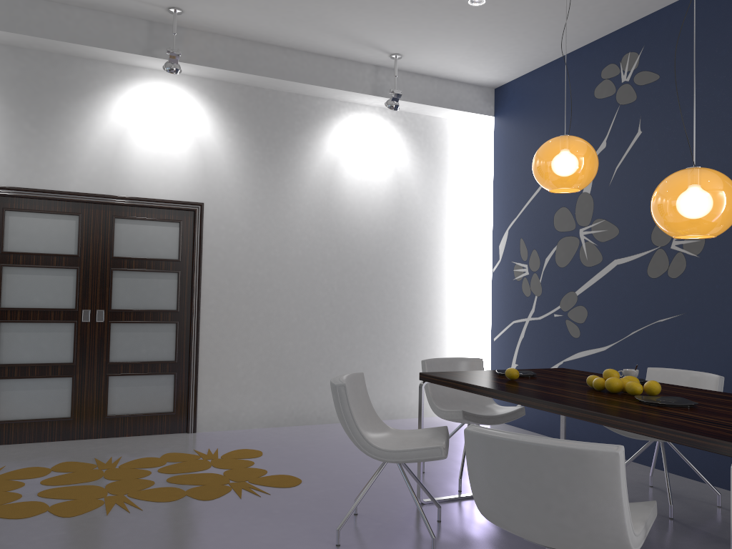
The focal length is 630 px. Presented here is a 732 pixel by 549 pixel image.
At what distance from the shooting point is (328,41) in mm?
5618

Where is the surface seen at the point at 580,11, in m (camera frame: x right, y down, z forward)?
(1.67, -2.05, 4.94)

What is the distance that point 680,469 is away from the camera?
15.0 ft

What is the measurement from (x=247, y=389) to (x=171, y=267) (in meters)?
1.31

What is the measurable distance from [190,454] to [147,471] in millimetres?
508

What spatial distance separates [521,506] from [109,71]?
502 centimetres

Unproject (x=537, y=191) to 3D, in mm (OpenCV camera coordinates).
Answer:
(1649, -792, 6079)

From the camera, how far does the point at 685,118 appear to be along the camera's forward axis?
463 cm

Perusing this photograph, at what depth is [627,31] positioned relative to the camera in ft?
16.9

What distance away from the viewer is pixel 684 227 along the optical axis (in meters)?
2.74

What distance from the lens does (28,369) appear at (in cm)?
512

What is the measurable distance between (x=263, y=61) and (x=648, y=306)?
3.86 meters

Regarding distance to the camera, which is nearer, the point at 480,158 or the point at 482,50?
the point at 482,50

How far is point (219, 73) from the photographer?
5.64m

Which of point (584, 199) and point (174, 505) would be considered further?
point (584, 199)

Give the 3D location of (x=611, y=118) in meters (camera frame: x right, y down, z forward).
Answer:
(2.04, -1.30, 5.28)

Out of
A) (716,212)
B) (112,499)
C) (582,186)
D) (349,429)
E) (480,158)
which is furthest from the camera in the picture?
(480,158)

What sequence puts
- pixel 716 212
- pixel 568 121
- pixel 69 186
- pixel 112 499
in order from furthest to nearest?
pixel 568 121, pixel 69 186, pixel 112 499, pixel 716 212

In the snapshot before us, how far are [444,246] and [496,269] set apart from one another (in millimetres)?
609

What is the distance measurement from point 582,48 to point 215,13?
125 inches

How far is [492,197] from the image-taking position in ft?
23.3

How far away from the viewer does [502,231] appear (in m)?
6.56

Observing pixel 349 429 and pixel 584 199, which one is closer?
pixel 349 429
